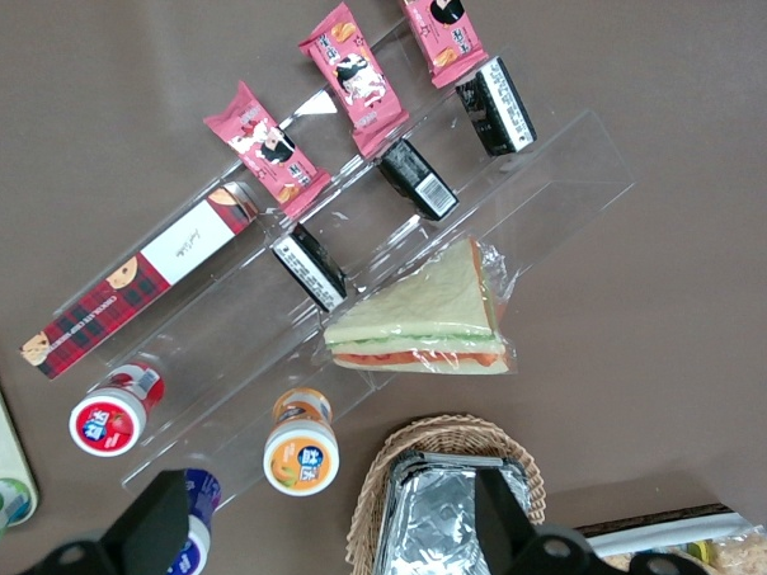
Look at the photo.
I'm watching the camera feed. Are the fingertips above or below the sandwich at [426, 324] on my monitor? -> The fingertips appear below the sandwich at [426, 324] in the photo.
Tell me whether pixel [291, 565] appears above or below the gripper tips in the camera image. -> Pixel [291, 565] appears below the gripper tips in the camera image.
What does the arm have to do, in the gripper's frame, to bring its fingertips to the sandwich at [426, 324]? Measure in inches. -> 2.0 in to the right, 0.6 in up and 7.6 in forward in the gripper frame.
